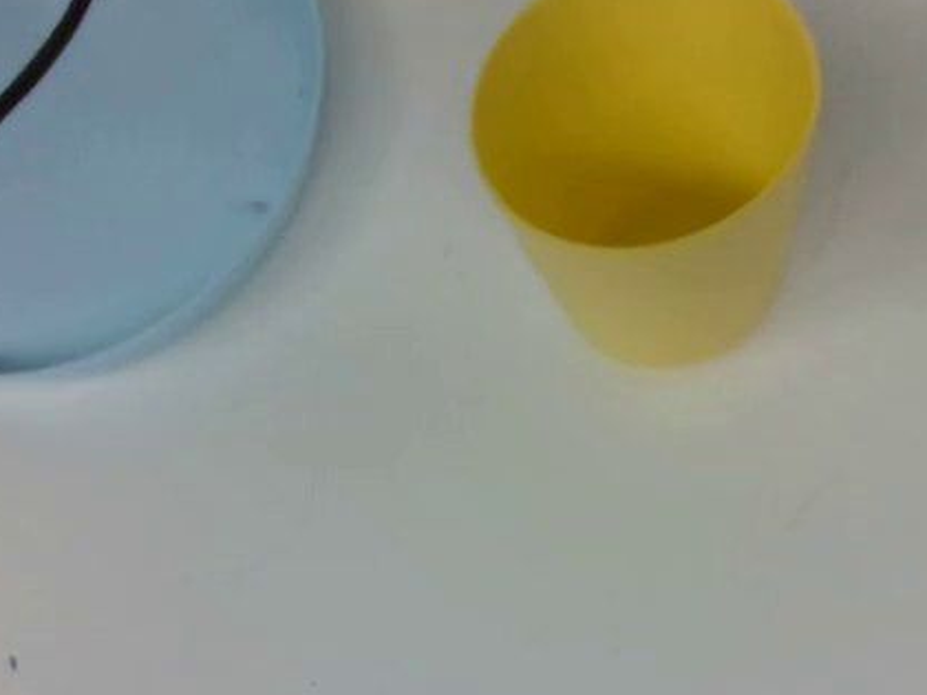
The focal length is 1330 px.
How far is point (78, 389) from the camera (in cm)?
40.9
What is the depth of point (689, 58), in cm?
32.7
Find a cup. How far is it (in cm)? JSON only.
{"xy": [647, 168], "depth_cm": 36.3}
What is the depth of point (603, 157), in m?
0.36
